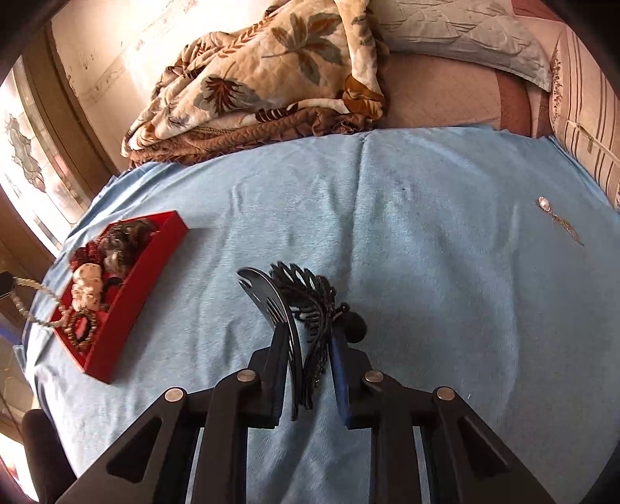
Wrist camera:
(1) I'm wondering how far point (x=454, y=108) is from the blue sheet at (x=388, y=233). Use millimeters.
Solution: Approx. 358 mm.
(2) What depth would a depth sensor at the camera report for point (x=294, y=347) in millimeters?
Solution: Approx. 118 mm.
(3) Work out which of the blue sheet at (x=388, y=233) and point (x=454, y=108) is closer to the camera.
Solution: The blue sheet at (x=388, y=233).
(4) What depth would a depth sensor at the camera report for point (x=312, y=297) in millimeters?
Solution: Approx. 138 mm.
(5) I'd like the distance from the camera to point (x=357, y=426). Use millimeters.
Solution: Approx. 65 mm.
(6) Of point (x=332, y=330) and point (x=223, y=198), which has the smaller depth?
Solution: Point (x=332, y=330).
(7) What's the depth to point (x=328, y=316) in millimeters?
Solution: Approx. 129 mm.
